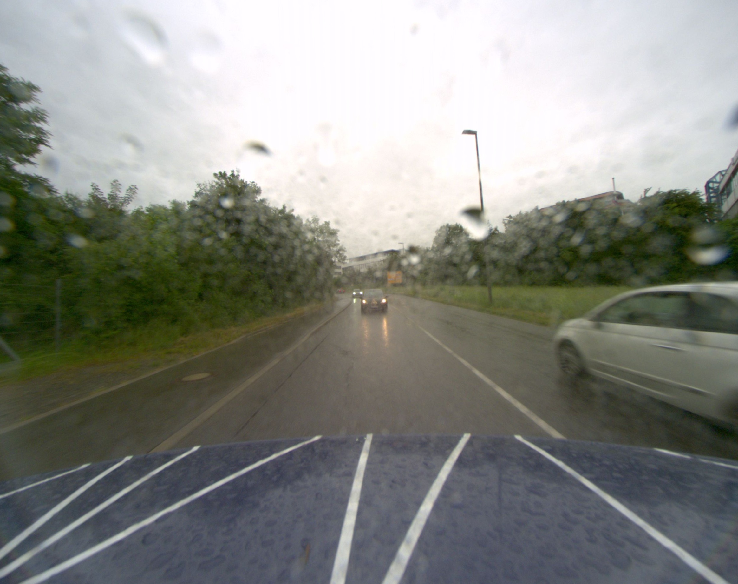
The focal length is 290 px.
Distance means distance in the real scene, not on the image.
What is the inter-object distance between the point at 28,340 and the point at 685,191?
42.1 metres

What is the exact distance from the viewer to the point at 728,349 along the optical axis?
8.48 ft

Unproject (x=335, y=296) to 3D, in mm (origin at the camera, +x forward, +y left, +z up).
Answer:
(45100, 5312, -635)

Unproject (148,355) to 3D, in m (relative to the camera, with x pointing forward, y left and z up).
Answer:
(7.54, 5.73, -1.65)

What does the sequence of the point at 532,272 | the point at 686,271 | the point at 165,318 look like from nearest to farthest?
the point at 165,318, the point at 686,271, the point at 532,272

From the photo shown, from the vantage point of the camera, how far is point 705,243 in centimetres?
2221

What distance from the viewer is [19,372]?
635 cm

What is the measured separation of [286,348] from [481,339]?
5766mm

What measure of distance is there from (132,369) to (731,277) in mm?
37409

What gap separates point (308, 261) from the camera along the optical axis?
90.0 ft

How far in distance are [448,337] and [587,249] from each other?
96.2 ft

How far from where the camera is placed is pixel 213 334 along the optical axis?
10281mm

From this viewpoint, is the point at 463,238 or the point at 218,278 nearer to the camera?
the point at 218,278

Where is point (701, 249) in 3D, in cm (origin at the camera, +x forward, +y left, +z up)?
(2228, -2586, 332)

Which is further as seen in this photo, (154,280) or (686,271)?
(686,271)

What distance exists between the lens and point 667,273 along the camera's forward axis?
2466 cm

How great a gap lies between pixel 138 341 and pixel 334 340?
5.40 m

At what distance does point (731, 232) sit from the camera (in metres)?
20.1

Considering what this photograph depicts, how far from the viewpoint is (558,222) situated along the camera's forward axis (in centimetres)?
3138

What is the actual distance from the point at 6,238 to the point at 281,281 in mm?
10739

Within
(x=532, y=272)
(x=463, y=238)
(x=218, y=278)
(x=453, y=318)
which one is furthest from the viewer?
(x=463, y=238)

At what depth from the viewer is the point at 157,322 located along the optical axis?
28.2 ft
